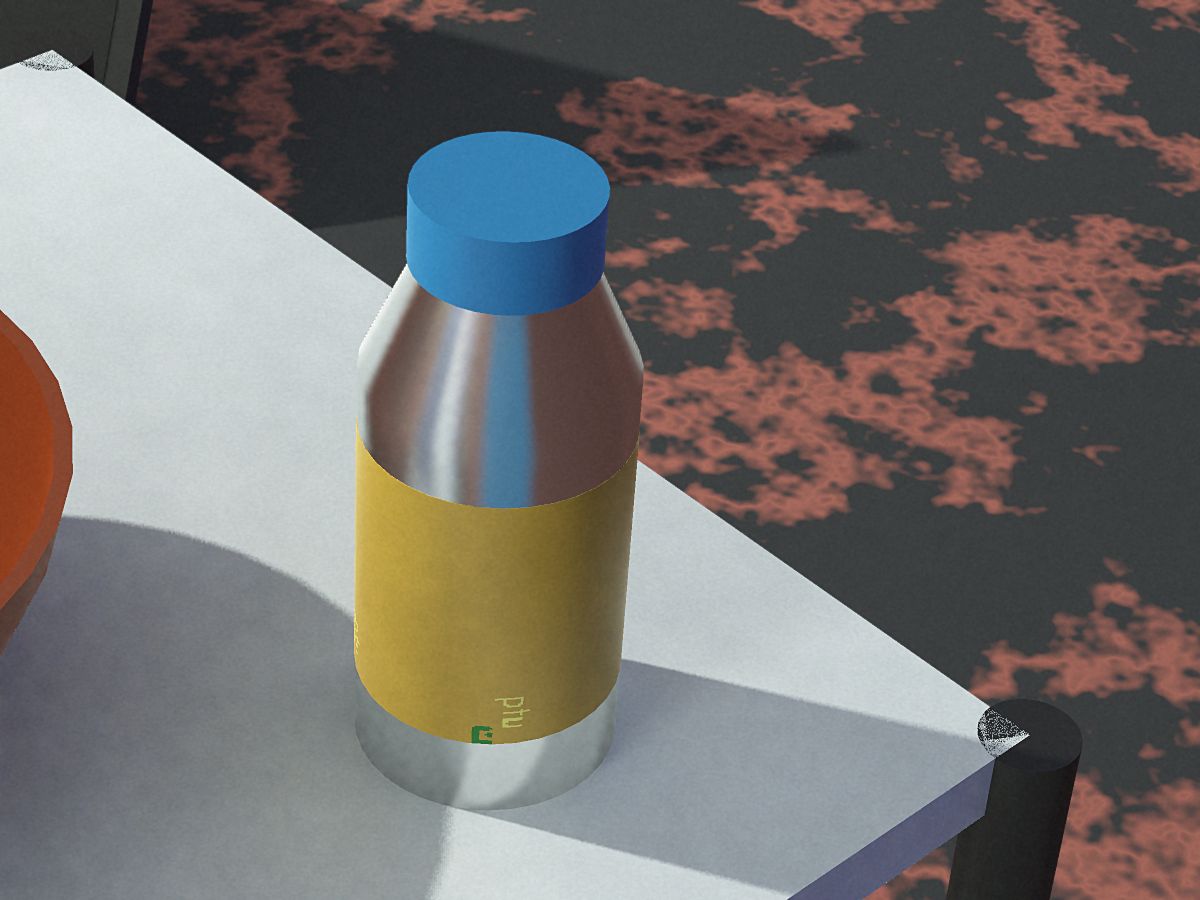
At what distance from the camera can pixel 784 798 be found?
0.503 metres

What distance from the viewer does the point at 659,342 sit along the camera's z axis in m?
1.015

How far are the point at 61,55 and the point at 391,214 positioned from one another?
15.46 inches

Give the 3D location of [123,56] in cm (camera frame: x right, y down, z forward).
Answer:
(-16.0, -13.2, 101.8)

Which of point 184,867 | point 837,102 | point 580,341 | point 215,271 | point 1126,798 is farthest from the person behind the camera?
point 837,102

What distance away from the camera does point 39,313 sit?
599 mm

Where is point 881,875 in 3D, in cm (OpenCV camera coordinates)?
(4.7, 7.1, 50.5)

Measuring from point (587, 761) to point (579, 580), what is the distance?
43 mm

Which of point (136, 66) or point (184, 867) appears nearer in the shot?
point (184, 867)

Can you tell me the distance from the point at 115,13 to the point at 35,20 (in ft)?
0.099

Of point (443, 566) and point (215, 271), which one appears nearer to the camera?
point (443, 566)

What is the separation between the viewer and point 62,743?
50.4 centimetres

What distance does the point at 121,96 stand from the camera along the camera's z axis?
102.1 centimetres

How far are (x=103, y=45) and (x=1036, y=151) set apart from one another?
1.138 feet

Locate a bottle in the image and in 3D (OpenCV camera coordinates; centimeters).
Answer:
(495, 481), at (-1.6, 0.5, 45.5)

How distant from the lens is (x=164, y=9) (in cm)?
117.0

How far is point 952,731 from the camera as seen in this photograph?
20.41 inches

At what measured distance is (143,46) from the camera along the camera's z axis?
1022 millimetres
